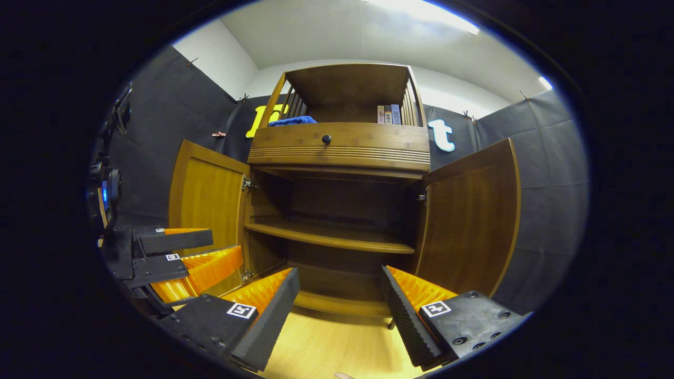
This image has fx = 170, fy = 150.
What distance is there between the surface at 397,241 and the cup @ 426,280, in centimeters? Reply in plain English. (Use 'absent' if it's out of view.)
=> absent
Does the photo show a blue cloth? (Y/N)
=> Y.
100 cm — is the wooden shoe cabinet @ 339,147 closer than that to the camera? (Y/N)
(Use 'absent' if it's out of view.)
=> Y.
